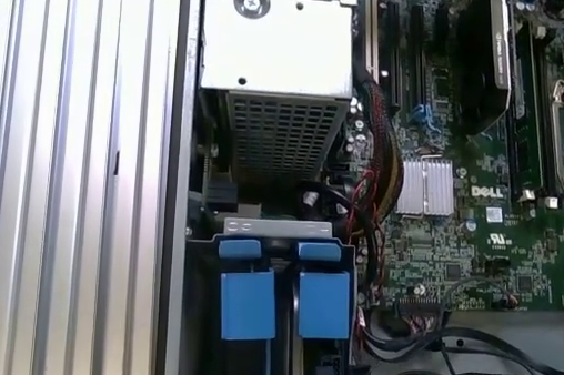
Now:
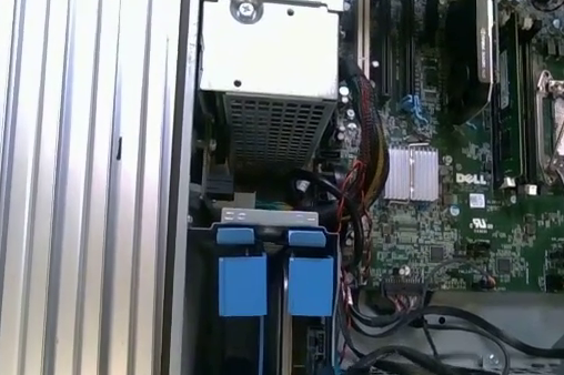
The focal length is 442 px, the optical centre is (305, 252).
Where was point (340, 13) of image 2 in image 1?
[353, 8]
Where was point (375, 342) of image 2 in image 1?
[391, 367]
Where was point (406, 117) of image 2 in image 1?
[418, 128]
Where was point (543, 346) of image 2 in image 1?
out of view
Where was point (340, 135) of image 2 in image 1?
[348, 147]
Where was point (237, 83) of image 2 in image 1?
[241, 81]
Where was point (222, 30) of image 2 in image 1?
[225, 24]
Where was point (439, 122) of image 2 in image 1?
[452, 133]
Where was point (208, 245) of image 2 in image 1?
[208, 260]
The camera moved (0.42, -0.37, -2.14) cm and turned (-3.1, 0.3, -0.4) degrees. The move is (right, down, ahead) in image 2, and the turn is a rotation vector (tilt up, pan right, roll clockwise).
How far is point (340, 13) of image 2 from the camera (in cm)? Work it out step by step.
Same point in image 1: (353, 8)
Lens distortion: small
Corrected for the turn = (353, 8) rotated by (3.1, -0.3, 0.4) degrees = (354, -24)
Shift in y = -24 - 13 = -37 px
Pixels from centre = -24 - 252 = -276 px
Depth = (focal length × move down - pixels from centre × move ahead) / shift = (442 × (-0.37) - (-276) × (-2.14)) / (-37) = (-163.54 - 590.64) / (-37) = -754.18 / (-37) = 20.4 cm
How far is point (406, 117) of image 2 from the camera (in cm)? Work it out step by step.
Same point in image 1: (418, 128)
Lens distortion: small
Corrected for the turn = (418, 128) rotated by (3.1, -0.3, 0.4) degrees = (418, 103)
Shift in y = 103 - 117 = -14 px
Pixels from centre = 103 - 252 = -149 px
Depth = (focal length × move down - pixels from centre × move ahead) / shift = (442 × (-0.37) - (-149) × (-2.14)) / (-14) = (-163.54 - 318.86) / (-14) = -482.4 / (-14) = 34.5 cm
